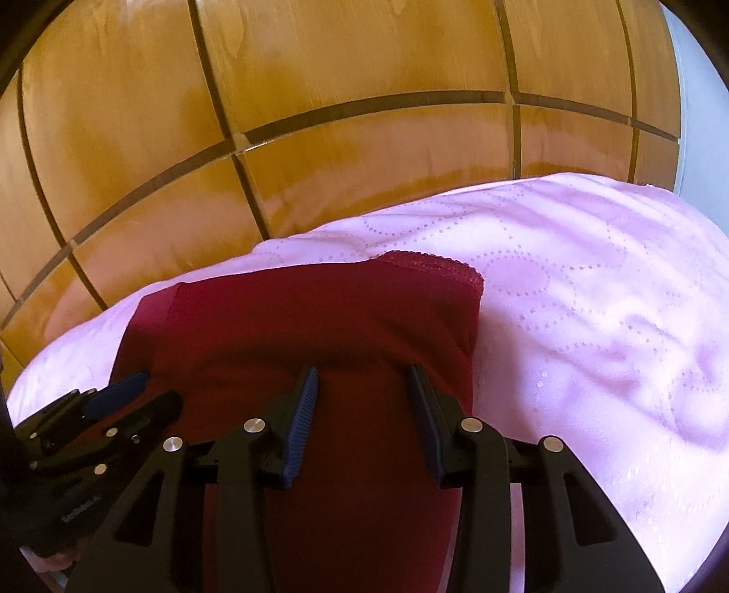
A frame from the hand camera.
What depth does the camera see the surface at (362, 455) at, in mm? 100
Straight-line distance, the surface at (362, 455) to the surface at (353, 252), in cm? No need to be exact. 17
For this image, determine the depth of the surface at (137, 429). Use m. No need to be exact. 0.09
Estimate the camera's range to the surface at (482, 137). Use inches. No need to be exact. 12
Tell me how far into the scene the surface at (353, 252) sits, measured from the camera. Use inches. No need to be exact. 9
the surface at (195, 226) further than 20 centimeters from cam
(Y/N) Y
